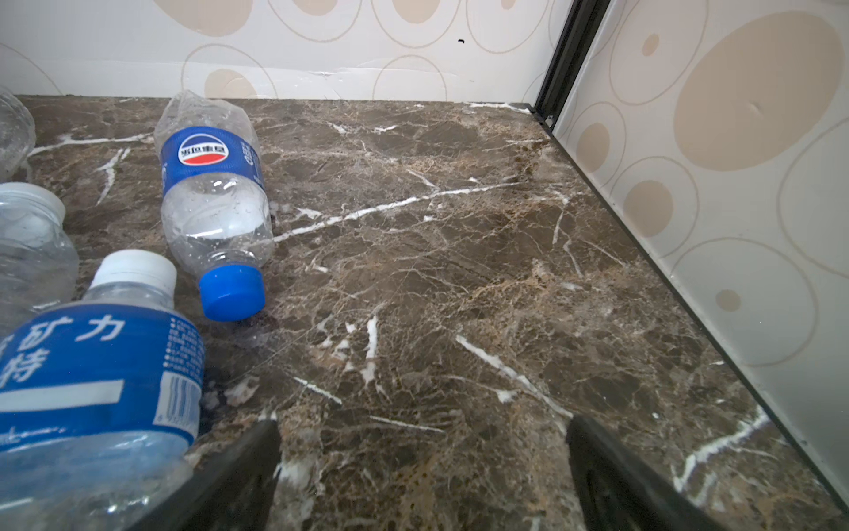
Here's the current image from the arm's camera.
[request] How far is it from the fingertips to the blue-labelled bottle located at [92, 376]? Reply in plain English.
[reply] The gap is 0.11 m.
